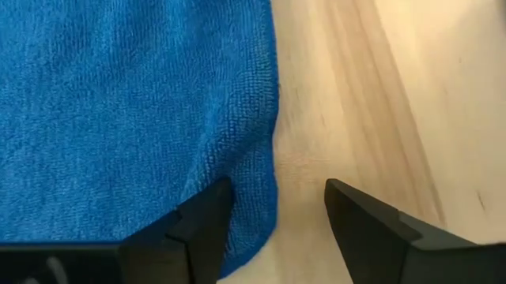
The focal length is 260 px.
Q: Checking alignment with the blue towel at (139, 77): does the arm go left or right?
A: left
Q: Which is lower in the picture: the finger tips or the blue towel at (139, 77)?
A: the finger tips
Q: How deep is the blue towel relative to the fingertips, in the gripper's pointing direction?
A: 1.3 cm
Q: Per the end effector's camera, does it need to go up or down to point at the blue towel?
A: up
